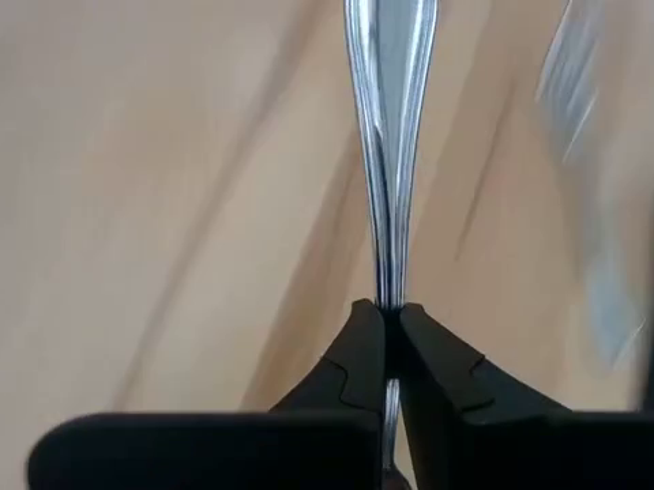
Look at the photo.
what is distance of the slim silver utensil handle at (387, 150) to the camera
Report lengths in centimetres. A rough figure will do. About 9 centimetres.
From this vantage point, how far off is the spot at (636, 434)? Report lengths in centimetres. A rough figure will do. The spot at (636, 434) sits about 3 centimetres away.
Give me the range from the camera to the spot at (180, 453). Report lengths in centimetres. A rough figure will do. The depth is 4 centimetres.
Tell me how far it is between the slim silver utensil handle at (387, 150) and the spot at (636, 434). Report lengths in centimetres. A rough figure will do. Looks like 7 centimetres.
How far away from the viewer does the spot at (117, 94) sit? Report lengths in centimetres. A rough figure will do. 20 centimetres, roughly.
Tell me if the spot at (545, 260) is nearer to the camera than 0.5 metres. yes
